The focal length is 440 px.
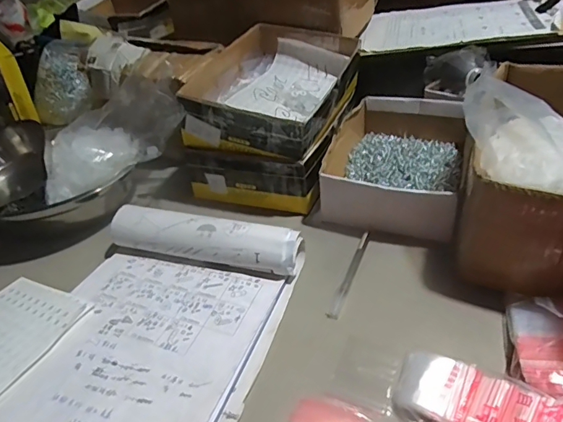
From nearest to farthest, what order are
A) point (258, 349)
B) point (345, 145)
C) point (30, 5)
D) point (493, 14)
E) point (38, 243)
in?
point (258, 349) → point (38, 243) → point (345, 145) → point (493, 14) → point (30, 5)

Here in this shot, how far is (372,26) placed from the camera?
855 millimetres

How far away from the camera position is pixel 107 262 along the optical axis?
0.526m

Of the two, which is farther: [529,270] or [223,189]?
[223,189]

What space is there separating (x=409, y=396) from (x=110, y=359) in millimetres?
265

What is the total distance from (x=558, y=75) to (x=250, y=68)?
1.434ft

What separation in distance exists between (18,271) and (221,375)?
0.330 metres

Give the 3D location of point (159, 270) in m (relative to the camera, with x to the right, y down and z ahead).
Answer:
(-0.135, 0.066, 0.493)

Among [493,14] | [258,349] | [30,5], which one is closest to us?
[258,349]

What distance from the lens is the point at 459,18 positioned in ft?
2.617

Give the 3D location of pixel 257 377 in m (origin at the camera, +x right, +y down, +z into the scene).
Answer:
(-0.021, 0.143, 0.380)

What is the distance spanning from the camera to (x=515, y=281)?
42.4 centimetres

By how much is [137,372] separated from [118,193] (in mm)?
291

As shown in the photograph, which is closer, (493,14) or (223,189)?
(223,189)

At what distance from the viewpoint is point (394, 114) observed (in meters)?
0.694

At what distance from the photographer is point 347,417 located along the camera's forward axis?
0.335 meters

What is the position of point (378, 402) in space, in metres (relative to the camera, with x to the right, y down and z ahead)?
(0.078, 0.154, 0.357)

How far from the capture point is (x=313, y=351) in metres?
0.401

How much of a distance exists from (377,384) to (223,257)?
0.200 m

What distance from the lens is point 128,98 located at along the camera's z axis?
2.123ft

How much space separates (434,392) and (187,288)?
258 millimetres

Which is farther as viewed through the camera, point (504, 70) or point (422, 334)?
point (504, 70)

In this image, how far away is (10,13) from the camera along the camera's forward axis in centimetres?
115.9
